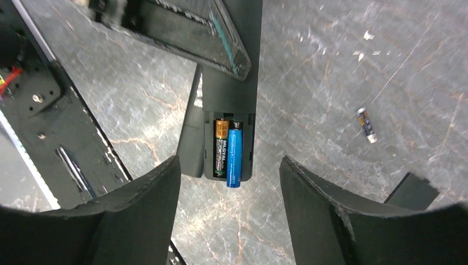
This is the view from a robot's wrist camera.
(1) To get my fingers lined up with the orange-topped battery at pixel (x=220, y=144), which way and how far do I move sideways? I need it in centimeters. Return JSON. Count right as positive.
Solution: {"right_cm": -0.7}
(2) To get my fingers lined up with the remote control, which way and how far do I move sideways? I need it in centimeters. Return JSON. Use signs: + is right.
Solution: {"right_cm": -0.2}
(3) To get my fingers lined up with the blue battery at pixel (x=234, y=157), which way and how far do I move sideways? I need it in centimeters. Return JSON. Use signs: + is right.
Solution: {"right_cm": 0.3}
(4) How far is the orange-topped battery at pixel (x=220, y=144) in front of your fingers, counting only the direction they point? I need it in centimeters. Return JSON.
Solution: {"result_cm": 2.2}
